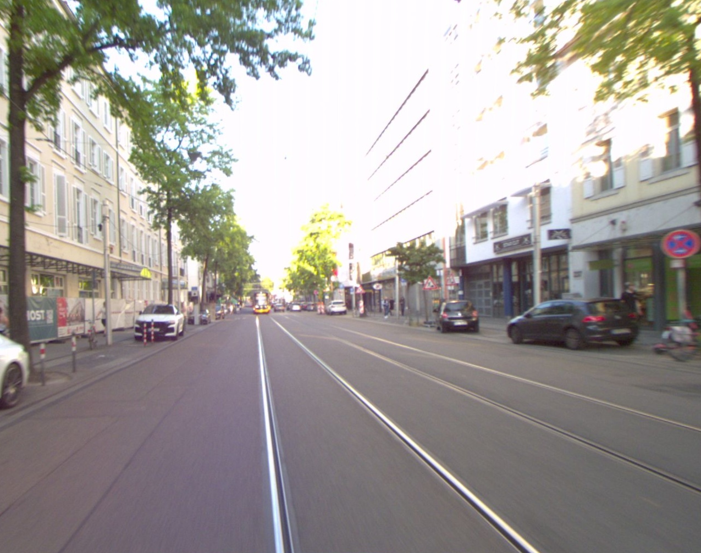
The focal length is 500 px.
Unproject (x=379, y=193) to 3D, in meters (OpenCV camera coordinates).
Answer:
(2.40, -8.91, 56.58)

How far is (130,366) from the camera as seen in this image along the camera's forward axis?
1310cm

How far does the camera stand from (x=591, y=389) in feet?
31.5

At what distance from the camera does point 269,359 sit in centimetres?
1435

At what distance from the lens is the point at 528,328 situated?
58.3ft

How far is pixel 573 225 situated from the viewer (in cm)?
2412

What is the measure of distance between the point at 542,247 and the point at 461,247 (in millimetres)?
10351

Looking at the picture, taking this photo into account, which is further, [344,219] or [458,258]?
[344,219]

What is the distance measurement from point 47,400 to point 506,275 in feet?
89.8

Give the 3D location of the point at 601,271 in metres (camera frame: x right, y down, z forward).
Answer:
(9.91, -0.09, 23.35)

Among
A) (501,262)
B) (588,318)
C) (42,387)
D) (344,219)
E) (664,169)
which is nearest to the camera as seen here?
(42,387)

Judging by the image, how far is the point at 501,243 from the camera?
99.5ft

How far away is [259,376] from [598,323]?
957 centimetres

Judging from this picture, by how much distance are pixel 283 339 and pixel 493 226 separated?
15497 millimetres

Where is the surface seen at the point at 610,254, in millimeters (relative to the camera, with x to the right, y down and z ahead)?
(10023, -787, 22923)

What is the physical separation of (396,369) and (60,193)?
18.4m

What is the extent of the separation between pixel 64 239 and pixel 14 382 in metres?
17.4

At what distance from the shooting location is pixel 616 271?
70.3ft

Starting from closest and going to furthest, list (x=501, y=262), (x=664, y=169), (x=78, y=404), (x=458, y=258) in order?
(x=78, y=404)
(x=664, y=169)
(x=501, y=262)
(x=458, y=258)

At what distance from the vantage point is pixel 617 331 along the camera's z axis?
15363 millimetres

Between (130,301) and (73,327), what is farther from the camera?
(130,301)

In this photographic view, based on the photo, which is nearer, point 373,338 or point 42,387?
point 42,387

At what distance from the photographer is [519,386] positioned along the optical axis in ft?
32.4
